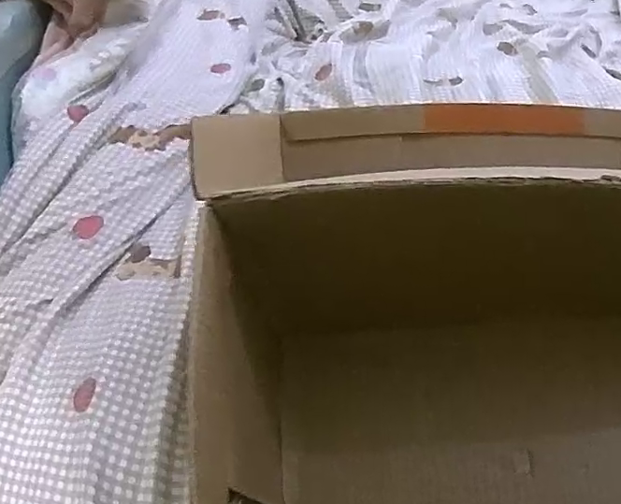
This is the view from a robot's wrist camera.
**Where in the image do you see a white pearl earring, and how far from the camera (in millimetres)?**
Can't see any white pearl earring

